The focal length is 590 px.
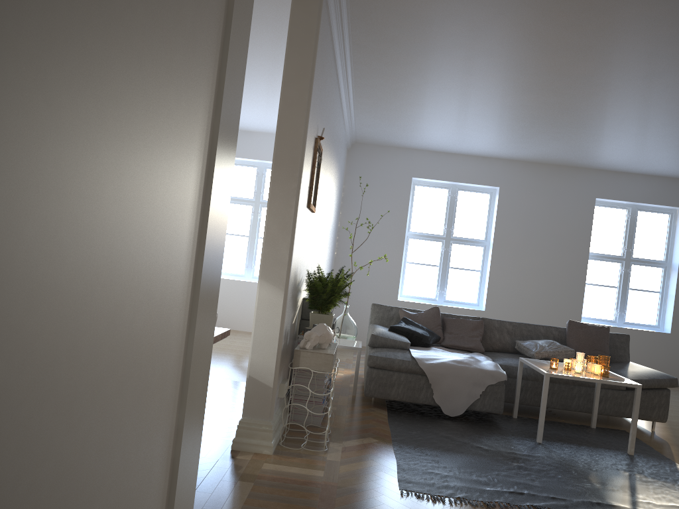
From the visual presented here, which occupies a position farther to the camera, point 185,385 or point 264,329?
point 264,329

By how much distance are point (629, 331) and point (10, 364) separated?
28.3ft

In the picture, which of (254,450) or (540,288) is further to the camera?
(540,288)

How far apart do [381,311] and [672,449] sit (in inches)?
106

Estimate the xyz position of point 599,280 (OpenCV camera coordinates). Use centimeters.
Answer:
(365, 23, 826)

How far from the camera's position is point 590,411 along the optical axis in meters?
4.96

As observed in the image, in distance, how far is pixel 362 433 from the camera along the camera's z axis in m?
3.88

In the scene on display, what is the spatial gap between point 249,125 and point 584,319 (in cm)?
533

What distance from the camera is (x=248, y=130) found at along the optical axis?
8.17 m

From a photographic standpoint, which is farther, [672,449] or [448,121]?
[448,121]

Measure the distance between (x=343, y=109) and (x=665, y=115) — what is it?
302cm

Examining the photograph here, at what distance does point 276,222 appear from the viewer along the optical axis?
3307 mm

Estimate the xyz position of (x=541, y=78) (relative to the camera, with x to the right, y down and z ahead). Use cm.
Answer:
(164, -150, 477)

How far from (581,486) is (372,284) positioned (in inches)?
197

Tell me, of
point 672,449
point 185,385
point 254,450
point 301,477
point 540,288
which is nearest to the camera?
point 185,385

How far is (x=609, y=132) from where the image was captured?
6.11 meters

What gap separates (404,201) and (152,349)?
743cm

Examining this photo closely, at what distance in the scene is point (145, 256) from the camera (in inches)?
31.3

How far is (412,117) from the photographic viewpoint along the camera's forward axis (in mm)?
6462

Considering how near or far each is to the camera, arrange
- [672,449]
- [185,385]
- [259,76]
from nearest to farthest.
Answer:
[185,385]
[672,449]
[259,76]

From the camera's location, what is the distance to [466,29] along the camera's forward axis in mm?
4003

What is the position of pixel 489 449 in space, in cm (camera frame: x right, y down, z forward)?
(97, 121, 383)

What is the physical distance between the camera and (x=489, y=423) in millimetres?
4543
